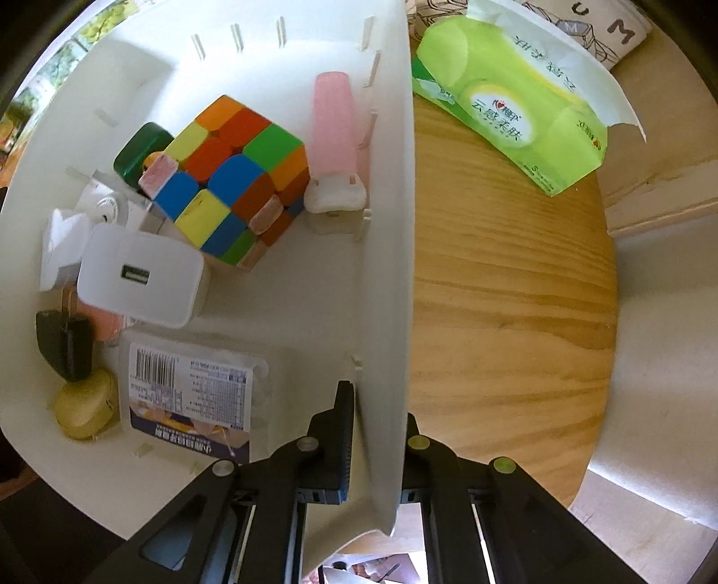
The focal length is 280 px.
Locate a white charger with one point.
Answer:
[139,279]

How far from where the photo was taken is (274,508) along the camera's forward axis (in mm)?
56

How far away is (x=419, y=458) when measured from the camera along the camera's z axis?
79mm

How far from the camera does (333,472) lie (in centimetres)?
7.8

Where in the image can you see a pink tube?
(334, 126)

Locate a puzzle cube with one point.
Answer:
[234,180]

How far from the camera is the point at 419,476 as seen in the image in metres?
0.077

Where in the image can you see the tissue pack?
[512, 112]

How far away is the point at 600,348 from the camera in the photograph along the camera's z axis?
0.170 meters

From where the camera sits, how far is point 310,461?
8.1cm

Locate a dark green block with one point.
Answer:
(139,148)

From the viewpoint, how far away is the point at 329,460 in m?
0.083

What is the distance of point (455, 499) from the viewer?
59 mm

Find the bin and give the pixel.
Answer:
(386,225)
